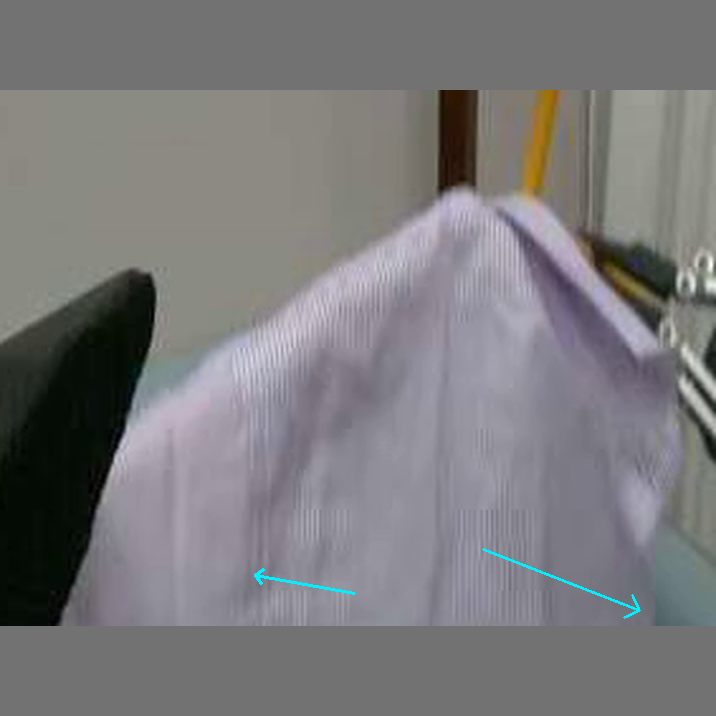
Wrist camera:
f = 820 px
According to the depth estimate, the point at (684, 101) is 110.9 cm from the camera.
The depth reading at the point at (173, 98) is 73.4 cm.
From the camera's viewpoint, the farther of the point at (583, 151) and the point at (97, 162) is the point at (583, 151).
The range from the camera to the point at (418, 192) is 100.3 cm.
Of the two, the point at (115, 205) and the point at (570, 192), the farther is the point at (570, 192).
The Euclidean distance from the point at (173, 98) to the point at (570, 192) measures 72.5 cm.
